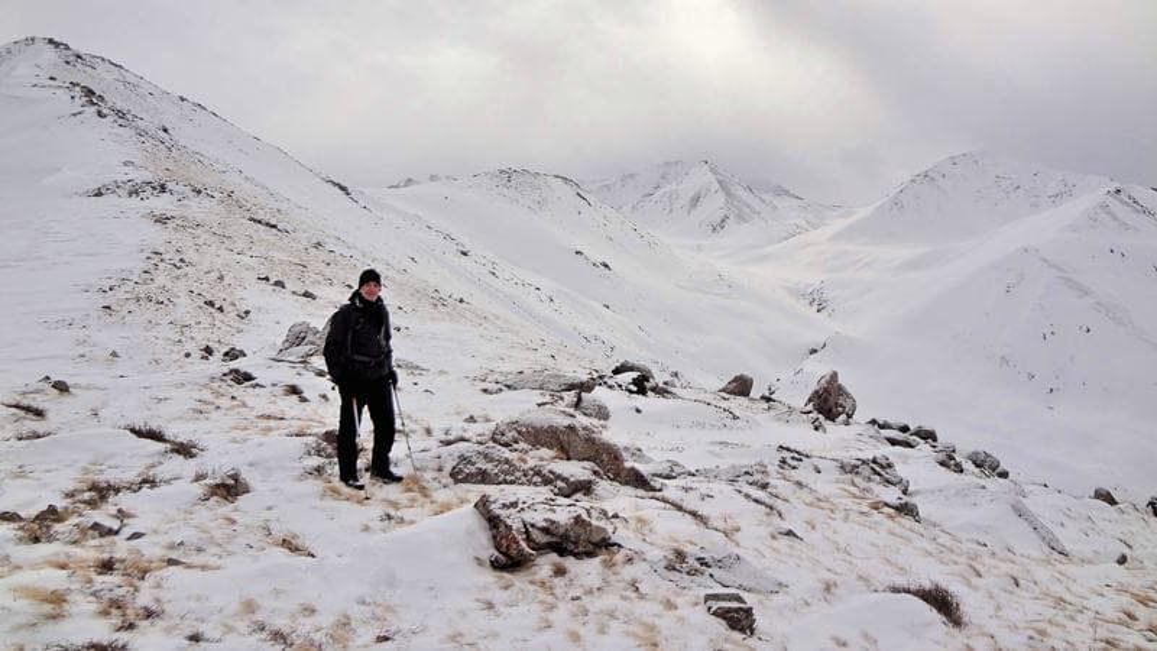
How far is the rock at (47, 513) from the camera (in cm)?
648.4
